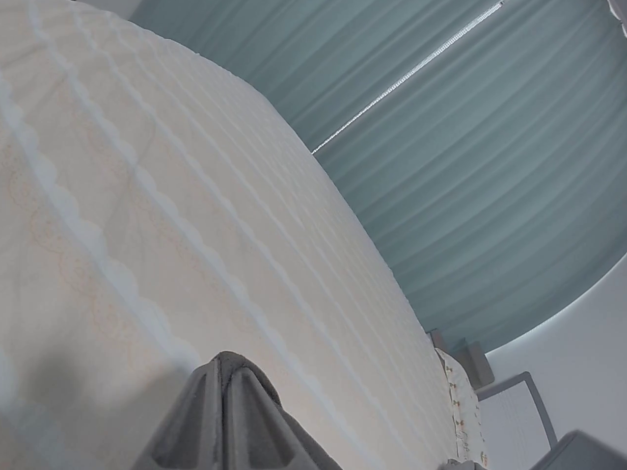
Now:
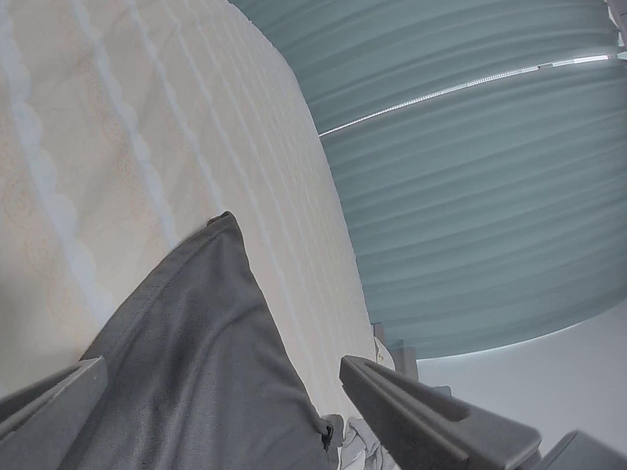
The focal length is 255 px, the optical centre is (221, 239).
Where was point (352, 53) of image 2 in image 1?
[320, 55]
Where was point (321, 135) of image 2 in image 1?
[317, 149]
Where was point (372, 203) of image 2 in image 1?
[392, 205]
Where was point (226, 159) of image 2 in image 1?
[173, 243]
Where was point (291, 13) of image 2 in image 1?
[247, 37]
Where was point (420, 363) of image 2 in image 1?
[489, 356]
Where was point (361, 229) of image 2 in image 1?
[388, 236]
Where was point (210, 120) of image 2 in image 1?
[132, 188]
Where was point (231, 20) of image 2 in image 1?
[170, 52]
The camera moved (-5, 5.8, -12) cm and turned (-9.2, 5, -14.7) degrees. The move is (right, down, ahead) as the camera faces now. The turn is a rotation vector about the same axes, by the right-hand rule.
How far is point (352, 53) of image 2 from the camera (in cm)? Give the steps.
Match in image 1: (320, 55)
Lens distortion: too large to triangulate
Depth by eye ≈ 109.4 cm
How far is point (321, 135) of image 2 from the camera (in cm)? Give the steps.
Match in image 1: (317, 149)
Lens distortion: too large to triangulate
Depth by eye ≈ 133.9 cm
